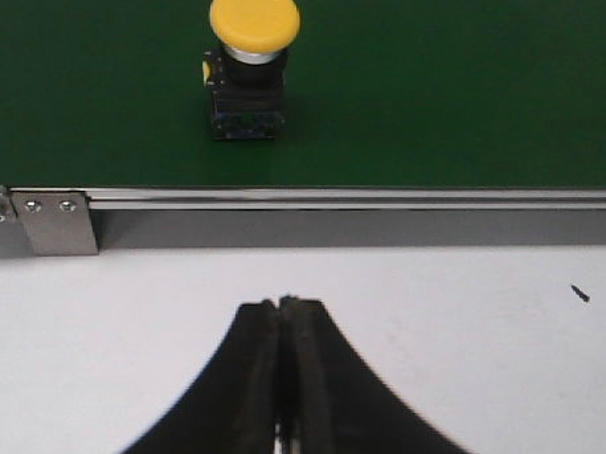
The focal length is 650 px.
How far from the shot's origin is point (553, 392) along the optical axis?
0.367 metres

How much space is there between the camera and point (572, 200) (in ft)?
1.156

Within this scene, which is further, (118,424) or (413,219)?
(413,219)

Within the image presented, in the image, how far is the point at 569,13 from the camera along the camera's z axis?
0.408 m

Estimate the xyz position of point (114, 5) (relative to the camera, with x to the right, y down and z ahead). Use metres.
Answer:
(-0.105, -0.124, 0.355)

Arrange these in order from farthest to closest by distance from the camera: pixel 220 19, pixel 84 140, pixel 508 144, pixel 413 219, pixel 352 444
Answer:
1. pixel 413 219
2. pixel 508 144
3. pixel 84 140
4. pixel 220 19
5. pixel 352 444

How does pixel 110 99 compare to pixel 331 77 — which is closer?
pixel 110 99

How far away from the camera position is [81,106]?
32.2 cm

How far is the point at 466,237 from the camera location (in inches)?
15.89

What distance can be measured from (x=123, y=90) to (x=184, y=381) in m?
0.154

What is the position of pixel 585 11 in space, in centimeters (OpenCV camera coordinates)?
(17.7, -13.5, 41.1)

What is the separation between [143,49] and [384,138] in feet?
0.453

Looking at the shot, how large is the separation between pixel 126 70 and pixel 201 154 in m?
0.065

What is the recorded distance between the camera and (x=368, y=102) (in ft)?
1.151

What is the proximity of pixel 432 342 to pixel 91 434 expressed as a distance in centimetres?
18.5

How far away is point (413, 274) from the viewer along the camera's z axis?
1.267ft

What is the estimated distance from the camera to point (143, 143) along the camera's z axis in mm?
317

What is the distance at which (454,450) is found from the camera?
72mm

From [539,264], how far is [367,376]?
340 millimetres

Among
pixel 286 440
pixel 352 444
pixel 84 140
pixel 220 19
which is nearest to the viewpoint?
pixel 352 444

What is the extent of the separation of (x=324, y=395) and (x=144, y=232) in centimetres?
30.2

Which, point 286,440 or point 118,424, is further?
point 118,424

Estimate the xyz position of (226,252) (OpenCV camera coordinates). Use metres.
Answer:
(-0.044, 0.014, 0.374)
